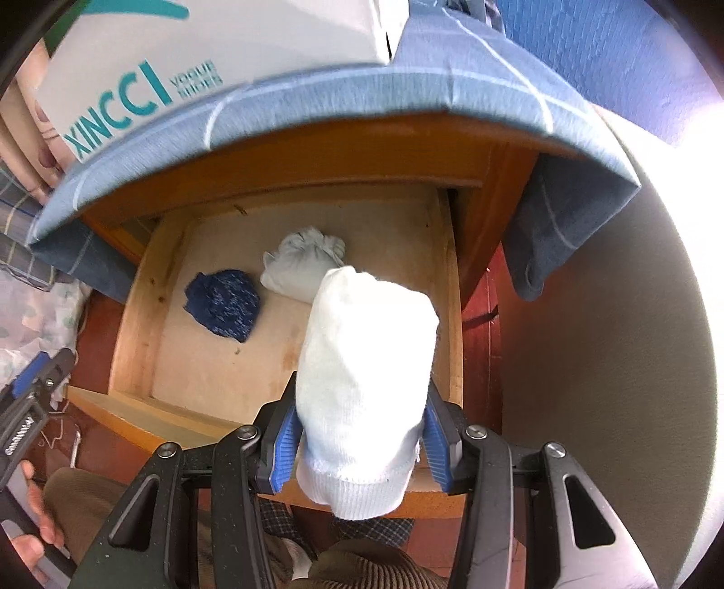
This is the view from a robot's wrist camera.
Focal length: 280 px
Give the depth of the open drawer at (136, 317) relative to the camera.

259 mm

Find which of the spot at (196, 186) and the spot at (351, 338) lies farther from the camera.

The spot at (196, 186)

what is distance of the spot at (190, 145) to the camera

84 mm

Depth estimate for the spot at (493, 453), please.

65 mm

The spot at (238, 175) — depth?

166 mm

What's the range from the camera to the spot at (487, 232)?

199 mm

What's the camera's distance to the spot at (359, 70)?

75 mm

